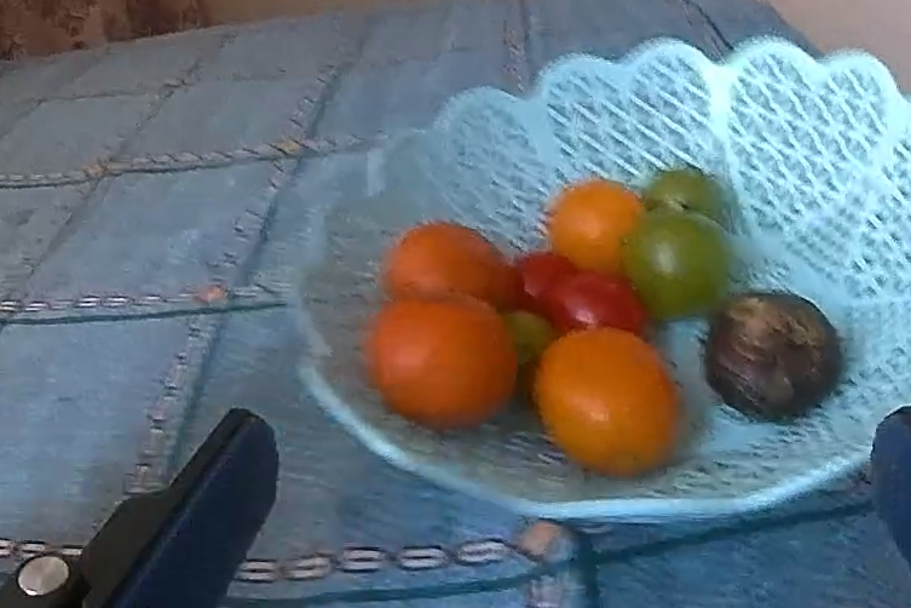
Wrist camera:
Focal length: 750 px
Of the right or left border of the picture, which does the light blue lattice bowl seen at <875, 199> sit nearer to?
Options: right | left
right

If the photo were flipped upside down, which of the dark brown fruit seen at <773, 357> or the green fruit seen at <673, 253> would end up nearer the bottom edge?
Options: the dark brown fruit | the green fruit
the green fruit

